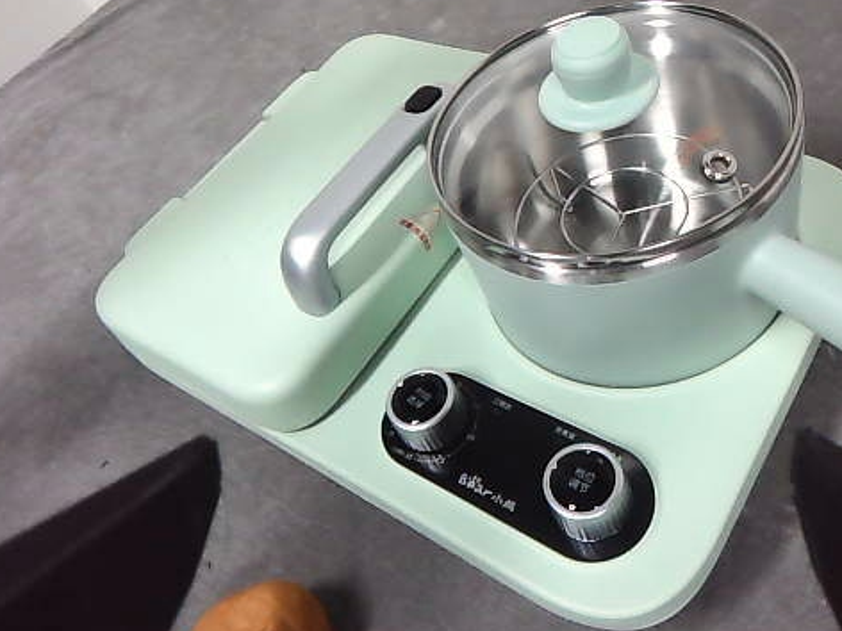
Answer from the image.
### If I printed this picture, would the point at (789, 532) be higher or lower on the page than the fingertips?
lower

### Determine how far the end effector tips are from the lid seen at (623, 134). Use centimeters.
22.2cm

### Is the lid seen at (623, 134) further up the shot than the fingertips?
yes

